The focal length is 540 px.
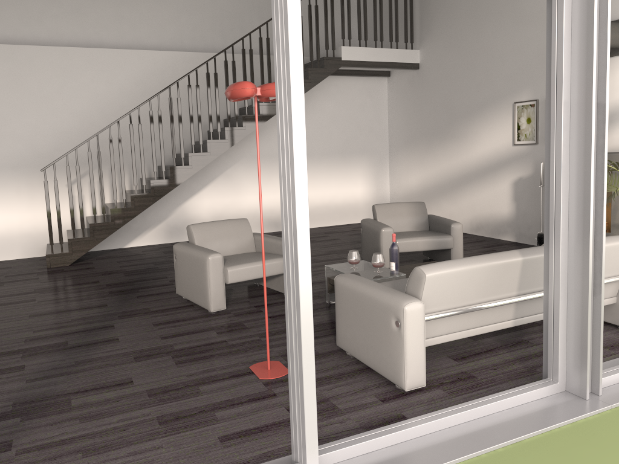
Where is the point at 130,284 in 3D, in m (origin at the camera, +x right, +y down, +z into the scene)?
(-1.97, 0.80, 5.89)

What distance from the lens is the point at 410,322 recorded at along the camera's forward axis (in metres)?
2.94

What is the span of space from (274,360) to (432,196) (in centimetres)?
610

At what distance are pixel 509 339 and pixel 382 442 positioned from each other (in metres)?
1.73

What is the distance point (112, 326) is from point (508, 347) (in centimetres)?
309

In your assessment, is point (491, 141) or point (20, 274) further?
point (491, 141)

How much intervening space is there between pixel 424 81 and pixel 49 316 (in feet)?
22.2

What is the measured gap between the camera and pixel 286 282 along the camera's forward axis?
222 cm

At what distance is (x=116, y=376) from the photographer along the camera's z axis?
3421 millimetres

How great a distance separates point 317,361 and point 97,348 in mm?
1667

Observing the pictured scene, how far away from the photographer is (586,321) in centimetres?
278

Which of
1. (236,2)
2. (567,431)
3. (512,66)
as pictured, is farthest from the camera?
(236,2)

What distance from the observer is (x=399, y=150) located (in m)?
9.85

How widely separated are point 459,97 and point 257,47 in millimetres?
3893

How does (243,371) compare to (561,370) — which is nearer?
(561,370)

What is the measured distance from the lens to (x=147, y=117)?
8.26 meters

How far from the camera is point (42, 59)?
7588mm

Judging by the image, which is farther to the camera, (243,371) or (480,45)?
(480,45)

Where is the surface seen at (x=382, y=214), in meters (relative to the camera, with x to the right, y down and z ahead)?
(0.86, 0.04, 6.35)

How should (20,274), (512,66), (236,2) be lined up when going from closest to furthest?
(20,274) → (512,66) → (236,2)

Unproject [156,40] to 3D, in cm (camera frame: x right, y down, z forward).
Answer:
(-261, -292, 917)

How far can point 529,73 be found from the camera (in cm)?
703

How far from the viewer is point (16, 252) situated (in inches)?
301
